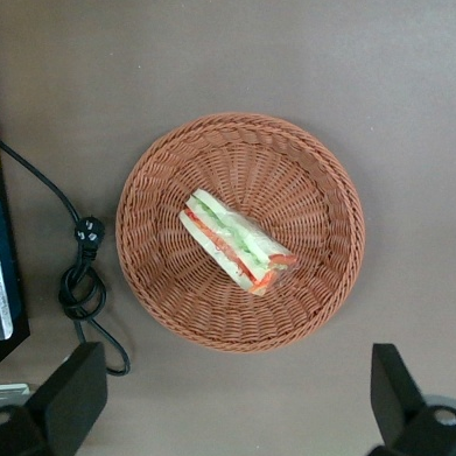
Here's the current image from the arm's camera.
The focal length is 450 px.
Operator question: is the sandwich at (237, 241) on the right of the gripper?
No
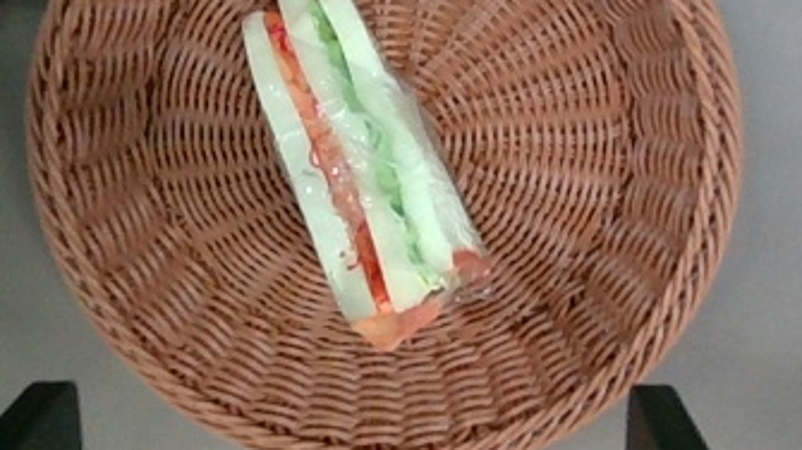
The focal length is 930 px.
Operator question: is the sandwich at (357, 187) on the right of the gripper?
No
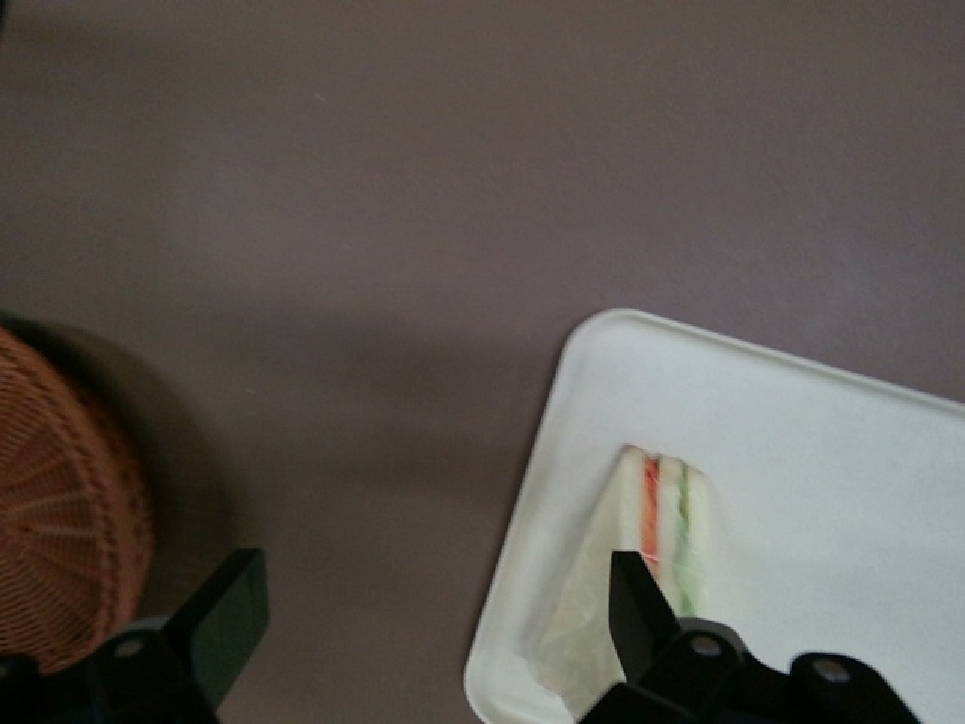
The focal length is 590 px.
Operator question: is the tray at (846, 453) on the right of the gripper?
Yes
